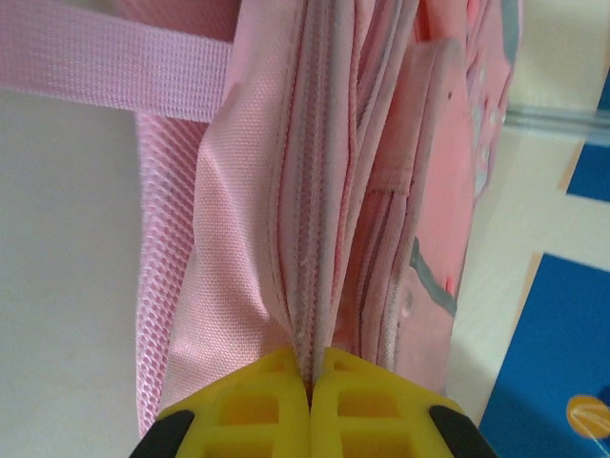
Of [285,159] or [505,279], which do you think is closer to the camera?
[285,159]

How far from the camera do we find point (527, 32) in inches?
19.96

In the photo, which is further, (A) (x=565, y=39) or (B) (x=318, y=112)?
(A) (x=565, y=39)

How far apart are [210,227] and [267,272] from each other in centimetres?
2.4

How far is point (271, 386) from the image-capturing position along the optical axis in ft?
0.235

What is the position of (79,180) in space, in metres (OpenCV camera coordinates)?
(-0.083, -0.017, 0.136)

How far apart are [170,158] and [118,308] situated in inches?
2.99

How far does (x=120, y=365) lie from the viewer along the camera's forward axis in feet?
0.567

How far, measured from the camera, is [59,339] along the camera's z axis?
14.7cm

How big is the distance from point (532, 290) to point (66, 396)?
2.319ft

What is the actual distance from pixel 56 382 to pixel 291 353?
0.122 metres

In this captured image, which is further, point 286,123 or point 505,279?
point 505,279

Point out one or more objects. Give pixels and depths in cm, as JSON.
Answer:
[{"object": "zip track", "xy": [307, 239], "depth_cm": 7.8}]

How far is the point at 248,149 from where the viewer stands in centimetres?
8.8

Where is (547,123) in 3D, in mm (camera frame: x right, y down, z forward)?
(443, -192, 680)

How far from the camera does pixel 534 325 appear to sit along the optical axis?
642mm

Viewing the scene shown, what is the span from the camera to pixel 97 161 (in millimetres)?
139

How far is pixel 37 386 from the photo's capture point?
0.146m
